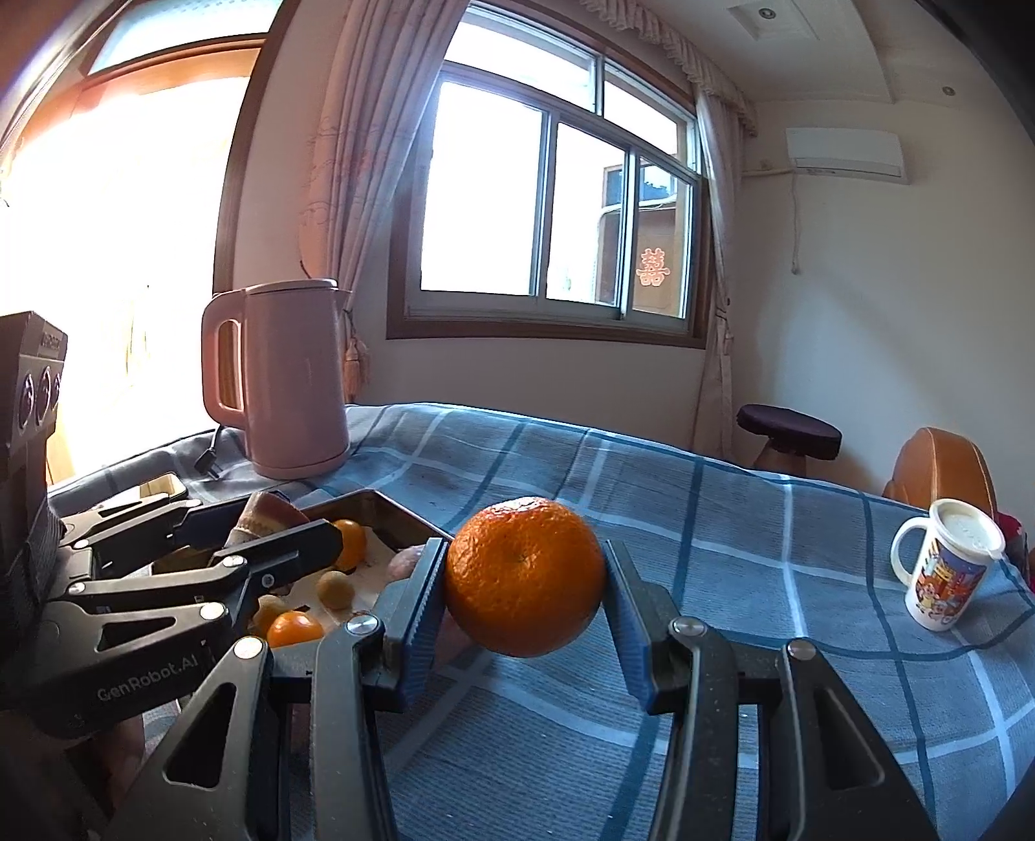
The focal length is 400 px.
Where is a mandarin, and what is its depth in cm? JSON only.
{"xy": [523, 575], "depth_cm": 9.4}
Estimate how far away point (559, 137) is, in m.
1.302
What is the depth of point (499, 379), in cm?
142.2
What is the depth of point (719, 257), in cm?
188.0
